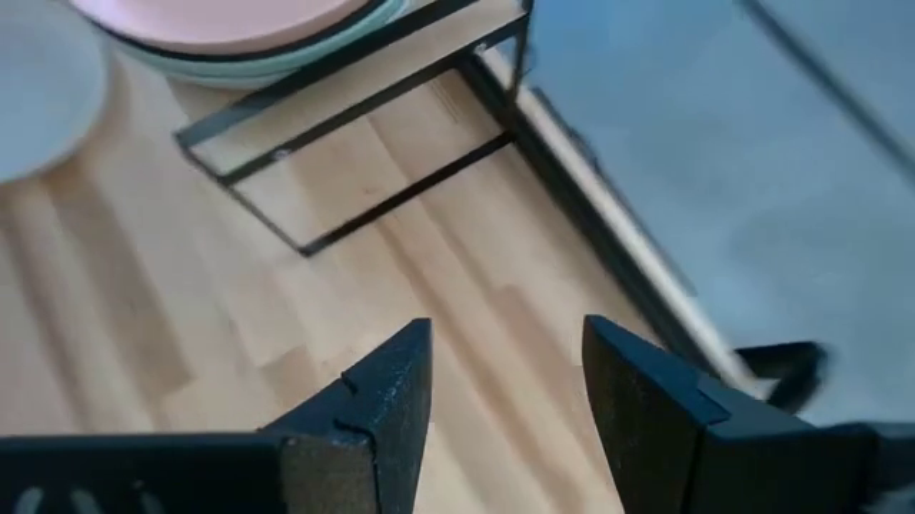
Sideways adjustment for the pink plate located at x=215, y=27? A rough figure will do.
Left by 13 cm
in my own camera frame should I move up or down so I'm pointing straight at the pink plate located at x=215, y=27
Up
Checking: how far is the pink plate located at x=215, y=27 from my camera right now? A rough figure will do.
Approx. 21 cm
